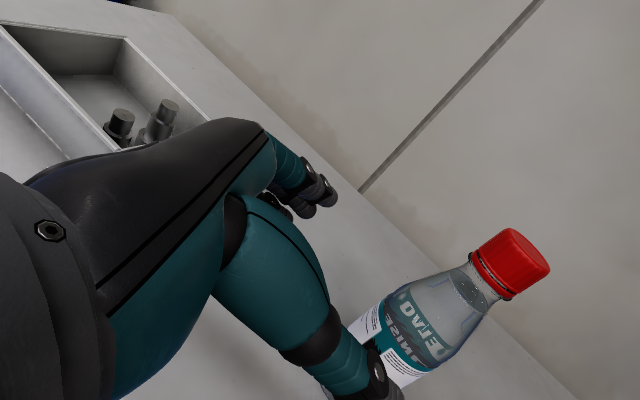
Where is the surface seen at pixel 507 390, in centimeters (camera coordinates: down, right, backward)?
(23.8, 23.4, -43.4)

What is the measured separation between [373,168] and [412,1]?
25.9cm

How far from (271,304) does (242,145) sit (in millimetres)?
50

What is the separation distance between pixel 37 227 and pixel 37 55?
364mm

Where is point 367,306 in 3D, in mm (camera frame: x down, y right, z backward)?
(117, 52, -384)

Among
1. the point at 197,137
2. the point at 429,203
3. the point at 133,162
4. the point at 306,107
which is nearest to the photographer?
the point at 133,162

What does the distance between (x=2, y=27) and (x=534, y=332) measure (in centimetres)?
76.5

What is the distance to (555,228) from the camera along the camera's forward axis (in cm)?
52.2

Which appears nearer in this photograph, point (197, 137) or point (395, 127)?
point (197, 137)

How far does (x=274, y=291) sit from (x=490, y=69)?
0.52 metres

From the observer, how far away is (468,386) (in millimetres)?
393

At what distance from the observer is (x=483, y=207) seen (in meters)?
0.55

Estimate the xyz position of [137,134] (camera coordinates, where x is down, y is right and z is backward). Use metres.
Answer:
(-0.062, -0.173, -0.329)

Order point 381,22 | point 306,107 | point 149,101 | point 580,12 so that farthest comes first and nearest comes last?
point 306,107
point 381,22
point 580,12
point 149,101

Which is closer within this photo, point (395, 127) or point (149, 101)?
point (149, 101)

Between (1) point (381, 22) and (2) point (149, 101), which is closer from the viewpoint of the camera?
(2) point (149, 101)

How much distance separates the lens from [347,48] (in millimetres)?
566

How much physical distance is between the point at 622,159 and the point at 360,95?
37.6 cm

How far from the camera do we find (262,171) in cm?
11.7

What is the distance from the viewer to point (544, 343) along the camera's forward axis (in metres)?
0.58

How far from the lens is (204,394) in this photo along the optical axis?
8.79 inches

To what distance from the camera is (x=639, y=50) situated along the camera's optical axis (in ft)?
1.41

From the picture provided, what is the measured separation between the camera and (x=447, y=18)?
0.50m
